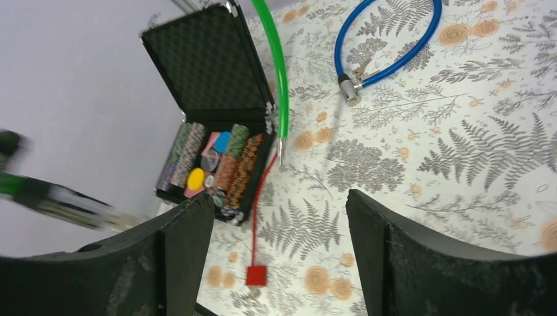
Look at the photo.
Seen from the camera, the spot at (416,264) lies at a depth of 7 cm.
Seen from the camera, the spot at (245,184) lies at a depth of 53 cm.
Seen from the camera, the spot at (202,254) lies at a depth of 13 cm.
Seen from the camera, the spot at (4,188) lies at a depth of 17 cm.
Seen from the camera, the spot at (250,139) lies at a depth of 55 cm.
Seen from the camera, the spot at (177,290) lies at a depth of 10 cm.
